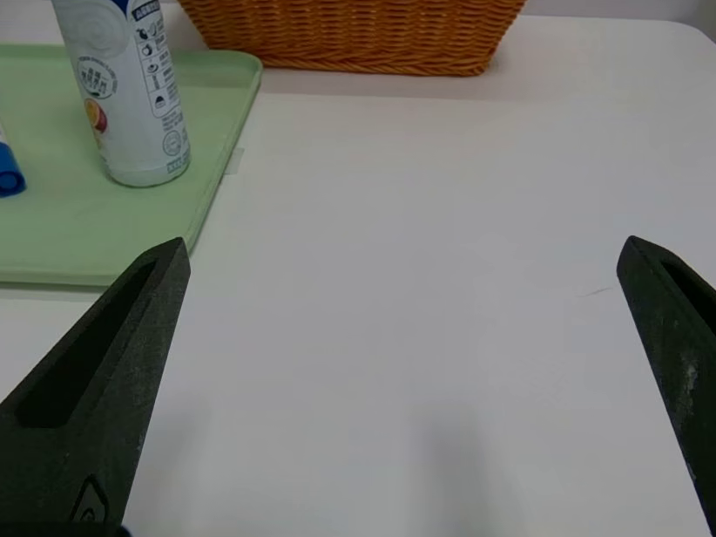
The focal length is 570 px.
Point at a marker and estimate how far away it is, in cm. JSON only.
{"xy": [5, 174], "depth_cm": 30.8}
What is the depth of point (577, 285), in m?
0.271
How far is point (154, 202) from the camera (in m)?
0.311
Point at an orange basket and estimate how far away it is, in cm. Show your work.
Pixel: (373, 17)
Endpoints: (191, 19), (514, 19)
Size in pixels = 514 − 191 = 323 px
Physical size ≈ 24.2 cm
Distance from the camera = focal length × physical size / size in pixels = 570 × 24.2 / 323 = 42.7 cm
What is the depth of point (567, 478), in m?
0.197
